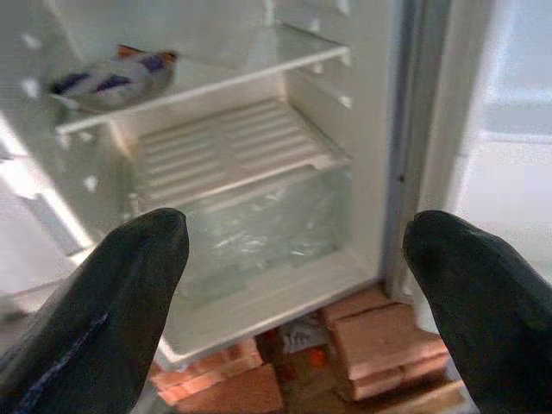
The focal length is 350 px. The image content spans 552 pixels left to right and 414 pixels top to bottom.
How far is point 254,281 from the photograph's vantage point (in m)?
0.685

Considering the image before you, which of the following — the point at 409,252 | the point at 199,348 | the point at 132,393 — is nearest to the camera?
the point at 132,393

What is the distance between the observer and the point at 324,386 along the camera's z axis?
2.464 ft

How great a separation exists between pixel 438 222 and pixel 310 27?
510mm

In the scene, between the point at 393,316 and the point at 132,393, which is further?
the point at 393,316

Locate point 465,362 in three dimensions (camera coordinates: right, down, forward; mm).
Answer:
(40, 34, 75)

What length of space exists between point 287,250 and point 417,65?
410mm

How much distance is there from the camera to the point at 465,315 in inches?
2.93

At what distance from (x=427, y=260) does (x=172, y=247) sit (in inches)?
2.54

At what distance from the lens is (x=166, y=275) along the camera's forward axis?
0.084m

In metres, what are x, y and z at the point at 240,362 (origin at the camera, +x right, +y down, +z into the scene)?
(-0.076, 0.315, 0.708)

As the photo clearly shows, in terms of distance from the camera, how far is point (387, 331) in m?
0.631

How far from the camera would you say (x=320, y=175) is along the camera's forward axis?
576 millimetres

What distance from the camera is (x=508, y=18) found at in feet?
0.992

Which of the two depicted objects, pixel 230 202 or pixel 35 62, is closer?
pixel 35 62

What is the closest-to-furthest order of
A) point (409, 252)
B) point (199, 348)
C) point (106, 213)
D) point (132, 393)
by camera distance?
point (132, 393) < point (409, 252) < point (106, 213) < point (199, 348)

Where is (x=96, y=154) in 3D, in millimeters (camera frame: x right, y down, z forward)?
(-267, -75, 516)

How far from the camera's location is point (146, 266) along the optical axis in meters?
0.071

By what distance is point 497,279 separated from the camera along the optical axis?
65 millimetres

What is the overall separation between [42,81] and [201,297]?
0.429 metres

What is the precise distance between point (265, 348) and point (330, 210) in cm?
38.7

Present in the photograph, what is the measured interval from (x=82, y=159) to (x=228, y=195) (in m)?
0.200

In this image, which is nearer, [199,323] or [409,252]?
[409,252]
